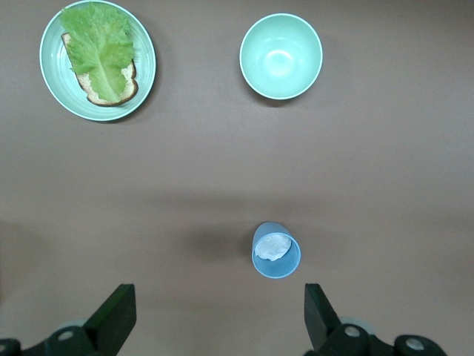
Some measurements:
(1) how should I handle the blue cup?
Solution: Gently, without spilling the white contents
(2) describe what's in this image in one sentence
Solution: A top-down view of a grey-brown surface with a mint plate holding bread and a lettuce leaf, an empty mint bowl, and a small blue cup with something white in it, with two black gripper fingers at the bottom edge.
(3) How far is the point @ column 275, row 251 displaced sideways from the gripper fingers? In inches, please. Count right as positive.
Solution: 3.1
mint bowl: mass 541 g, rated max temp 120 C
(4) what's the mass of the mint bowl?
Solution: 541 g
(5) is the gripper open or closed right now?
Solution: Open
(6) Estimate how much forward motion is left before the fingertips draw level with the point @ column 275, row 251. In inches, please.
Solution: 14.4
